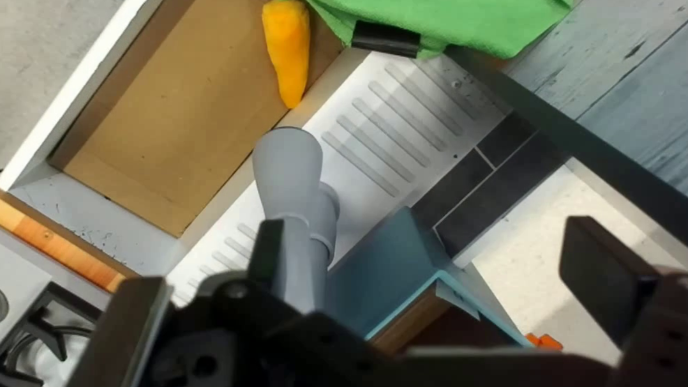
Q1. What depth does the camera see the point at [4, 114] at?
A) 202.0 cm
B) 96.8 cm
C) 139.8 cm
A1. B

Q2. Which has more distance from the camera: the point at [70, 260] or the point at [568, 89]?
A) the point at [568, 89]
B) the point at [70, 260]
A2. B

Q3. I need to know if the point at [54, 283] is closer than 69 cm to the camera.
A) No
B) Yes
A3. B

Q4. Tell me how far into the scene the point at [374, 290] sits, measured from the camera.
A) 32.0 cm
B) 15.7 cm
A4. A

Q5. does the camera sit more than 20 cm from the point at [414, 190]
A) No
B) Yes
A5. B

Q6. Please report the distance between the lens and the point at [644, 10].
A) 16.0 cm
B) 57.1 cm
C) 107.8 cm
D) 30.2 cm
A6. D

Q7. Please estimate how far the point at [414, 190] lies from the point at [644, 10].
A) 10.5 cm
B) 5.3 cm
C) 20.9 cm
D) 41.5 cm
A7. C

